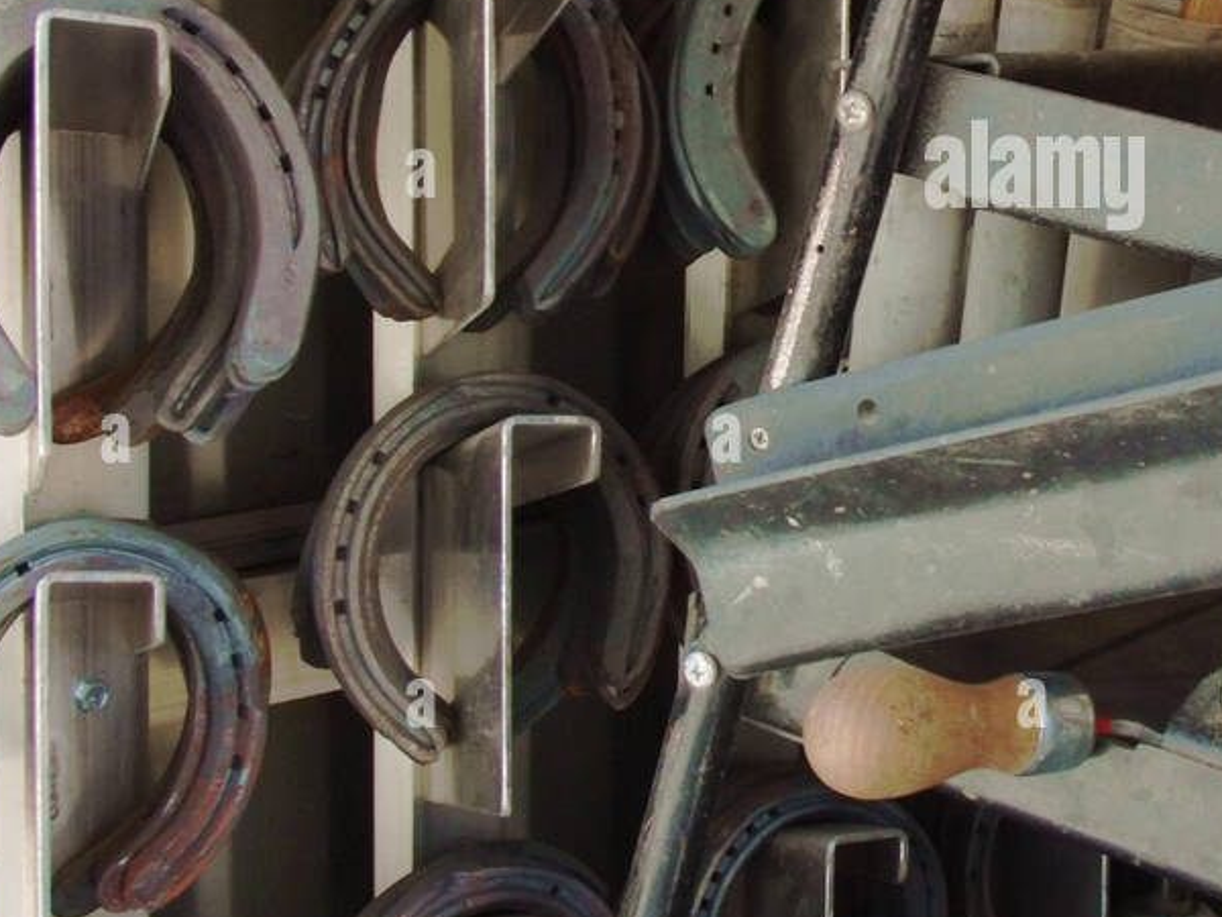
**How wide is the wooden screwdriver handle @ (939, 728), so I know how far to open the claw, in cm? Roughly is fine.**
3 cm

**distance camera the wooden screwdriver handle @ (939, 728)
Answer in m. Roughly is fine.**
1.17 m

